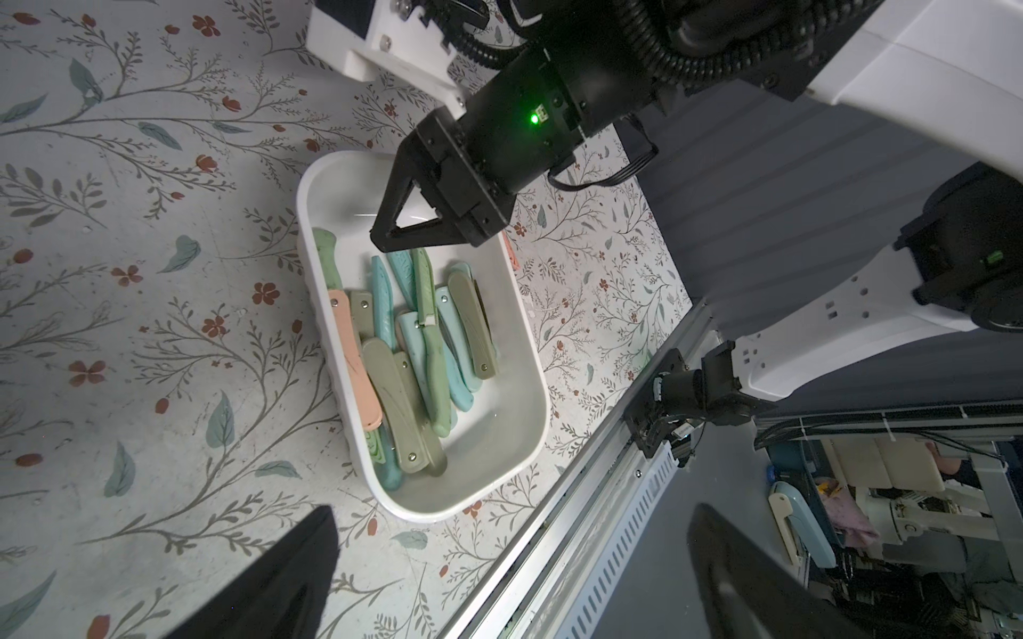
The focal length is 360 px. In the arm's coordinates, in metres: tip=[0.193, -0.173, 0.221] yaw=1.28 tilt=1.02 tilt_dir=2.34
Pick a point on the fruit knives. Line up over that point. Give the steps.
Fruit knives: pixel (433, 353)
Spot straight below the gripper: (321, 488)
Offset right in the picture ≈ 0.064 m
Offset up in the picture ≈ 0.096 m
Picture right, in the arm's axes = (cos(yaw), sin(yaw)) = (cos(1.28), sin(1.28)) = (0.287, 0.958)
Picture up, in the arm's axes = (-sin(yaw), cos(yaw)) = (-0.958, 0.287)
Move = offset right · picture right + offset up · picture up = 0.064 · (0.287, 0.958) + 0.096 · (-0.958, 0.287) = (-0.074, 0.089) m
Target = tip + move = (0.193, -0.173) + (-0.074, 0.089) = (0.119, -0.084) m
Length of the move = √((-0.074)² + 0.089²) = 0.116 m
Lined up to begin with (within 0.02 m)? 0.116 ≥ 0.02, so no
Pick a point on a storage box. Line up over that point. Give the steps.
Storage box: pixel (355, 188)
Spot straight below the gripper: (321, 488)
Offset right in the picture ≈ -0.022 m, ignoring height (the point only appears right of the landing spot because of the viewpoint)
Offset up in the picture ≈ 0.196 m
Picture right, in the arm's axes = (cos(yaw), sin(yaw)) = (cos(1.28), sin(1.28)) = (0.287, 0.958)
Picture up, in the arm's axes = (-sin(yaw), cos(yaw)) = (-0.958, 0.287)
Move = offset right · picture right + offset up · picture up = -0.022 · (0.287, 0.958) + 0.196 · (-0.958, 0.287) = (-0.194, 0.035) m
Target = tip + move = (0.193, -0.173) + (-0.194, 0.035) = (-0.001, -0.138) m
Length of the move = √((-0.194)² + 0.035²) = 0.197 m
Lined up to begin with (within 0.02 m)? 0.197 ≥ 0.02, so no
